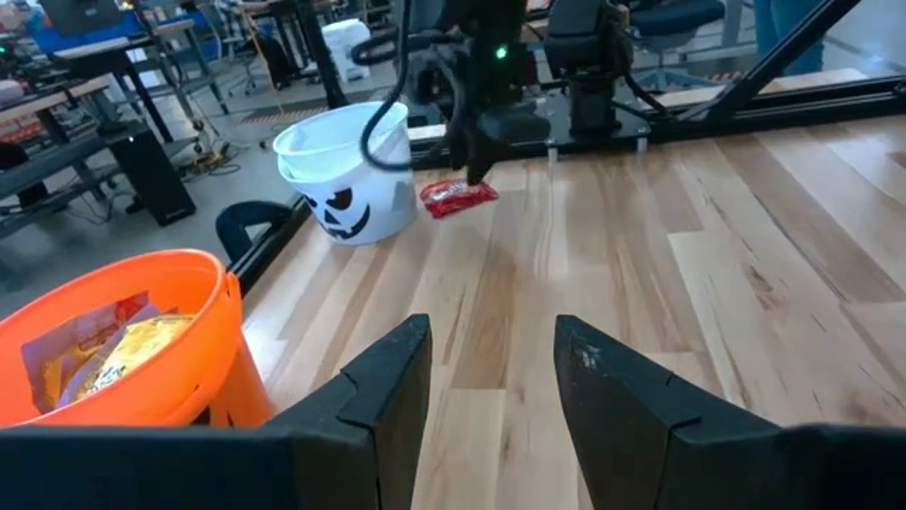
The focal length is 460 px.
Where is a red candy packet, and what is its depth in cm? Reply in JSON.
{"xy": [448, 197], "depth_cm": 53.6}
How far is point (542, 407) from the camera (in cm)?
28.9
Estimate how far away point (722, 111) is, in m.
0.536
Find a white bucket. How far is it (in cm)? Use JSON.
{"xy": [360, 196], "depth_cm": 46.1}
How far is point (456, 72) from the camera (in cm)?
39.4
